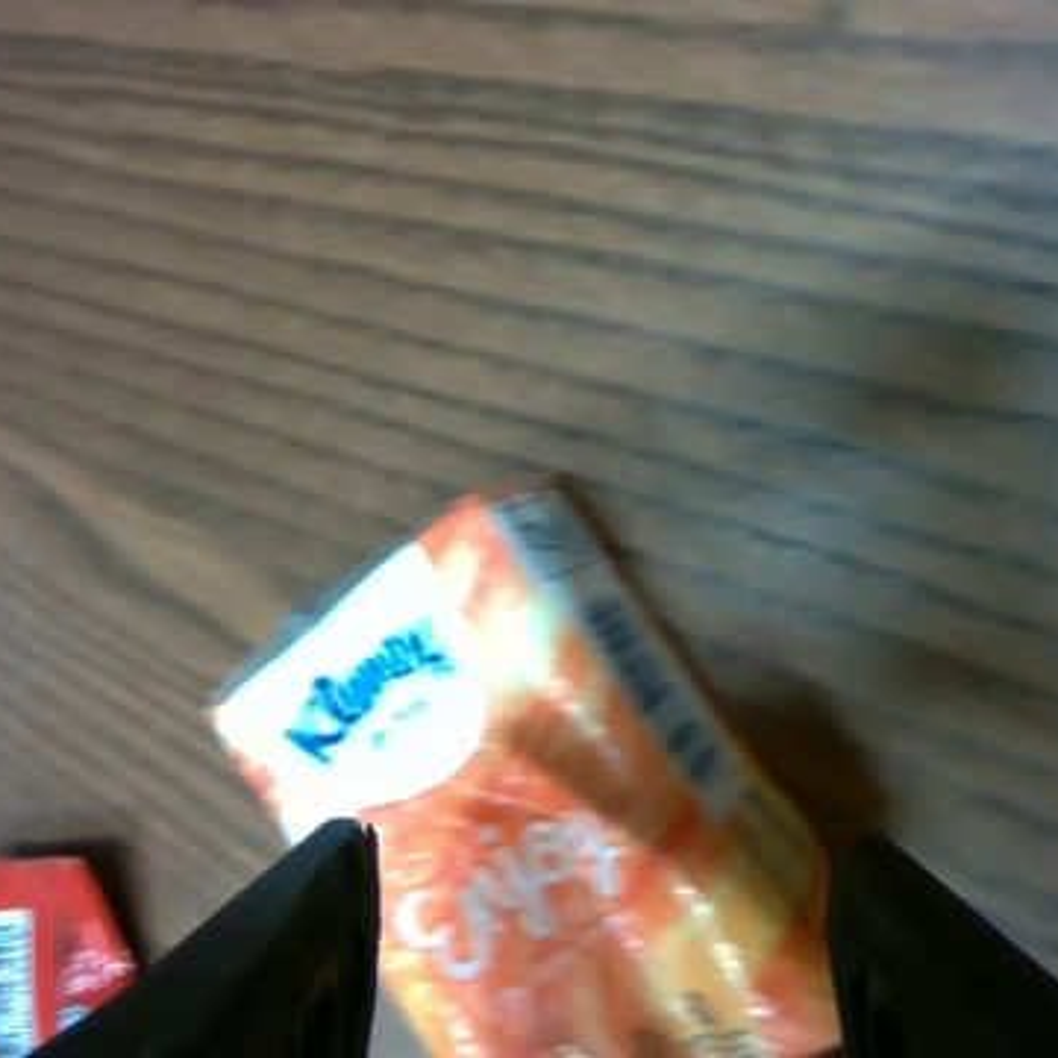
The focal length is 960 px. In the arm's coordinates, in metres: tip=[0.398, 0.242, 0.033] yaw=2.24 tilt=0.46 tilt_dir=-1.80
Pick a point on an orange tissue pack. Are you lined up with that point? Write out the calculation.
Orange tissue pack: pixel (518, 768)
Where the gripper would land: (647, 821)
Error right in the image ≈ -0.015 m
Error up in the image ≈ 0.005 m
Image right, in the arm's axes = (cos(yaw), sin(yaw)) = (cos(2.24), sin(2.24)) = (-0.620, 0.784)
Image up, in the arm's axes = (-sin(yaw), cos(yaw)) = (-0.784, -0.620)
Move = error right × image right + error up × image up = -0.015 × (-0.620, 0.784) + 0.005 × (-0.784, -0.620) = (0.005, -0.015) m
Goal = tip + move = (0.398, 0.242) + (0.005, -0.015) = (0.403, 0.227) m
Length of the move = √(0.005² + (-0.015)²) = 0.016 m
Lined up (within 0.02 m)? 0.016 < 0.02, so yes
